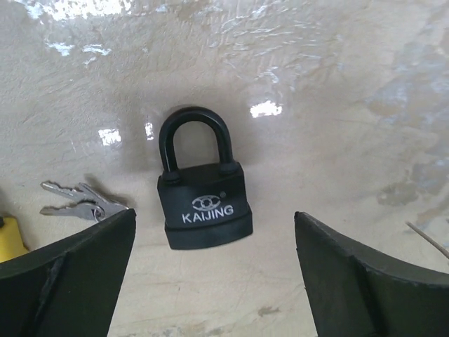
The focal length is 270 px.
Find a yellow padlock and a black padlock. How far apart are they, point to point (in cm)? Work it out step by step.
Yellow padlock: pixel (12, 248), depth ≈ 16.9 cm
Black padlock: pixel (208, 213), depth ≈ 16.6 cm
Gap in the image plane ≈ 12.4 cm
Depth gap = 16.9 − 16.6 = 0.3 cm
Total distance = √(gap in the image plane² + depth gap²) = √(12.4² + 0.3²) = 12.4 cm
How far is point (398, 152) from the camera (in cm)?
19.8
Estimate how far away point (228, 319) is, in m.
0.266
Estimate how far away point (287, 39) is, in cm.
15.0
